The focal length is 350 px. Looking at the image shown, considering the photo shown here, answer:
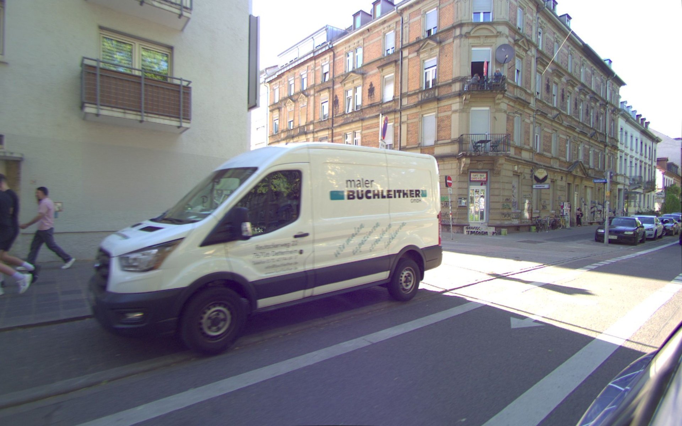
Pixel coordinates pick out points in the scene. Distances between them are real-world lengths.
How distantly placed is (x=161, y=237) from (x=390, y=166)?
11.5ft

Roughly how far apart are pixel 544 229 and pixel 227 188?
84.4 ft

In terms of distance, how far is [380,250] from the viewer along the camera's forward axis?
5.45m

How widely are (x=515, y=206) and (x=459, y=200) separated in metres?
4.57

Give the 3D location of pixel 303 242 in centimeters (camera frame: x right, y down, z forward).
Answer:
(-43, 41, 452)

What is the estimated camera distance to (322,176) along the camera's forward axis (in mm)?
4774

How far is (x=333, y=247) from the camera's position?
15.8 ft

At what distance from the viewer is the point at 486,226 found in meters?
21.1

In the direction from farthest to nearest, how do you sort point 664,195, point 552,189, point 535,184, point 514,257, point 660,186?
point 664,195 → point 660,186 → point 552,189 → point 535,184 → point 514,257

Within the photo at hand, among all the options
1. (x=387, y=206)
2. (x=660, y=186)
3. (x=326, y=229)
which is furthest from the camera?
(x=660, y=186)

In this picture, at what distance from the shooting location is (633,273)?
28.4 feet

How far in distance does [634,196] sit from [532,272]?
1839 inches

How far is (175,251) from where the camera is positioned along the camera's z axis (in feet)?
11.8

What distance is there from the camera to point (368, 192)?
17.0ft

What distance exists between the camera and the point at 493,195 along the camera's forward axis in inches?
840

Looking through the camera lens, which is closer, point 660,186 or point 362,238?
point 362,238

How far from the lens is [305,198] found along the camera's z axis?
14.9ft

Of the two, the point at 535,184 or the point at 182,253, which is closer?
the point at 182,253

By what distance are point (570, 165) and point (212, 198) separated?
3277 centimetres

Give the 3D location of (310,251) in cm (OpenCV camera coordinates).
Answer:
(-34, 54, 460)

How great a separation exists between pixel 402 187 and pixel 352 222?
50.4 inches

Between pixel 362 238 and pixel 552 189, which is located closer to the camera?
pixel 362 238

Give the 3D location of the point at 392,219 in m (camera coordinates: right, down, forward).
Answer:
(0.90, 0.16, 5.63)
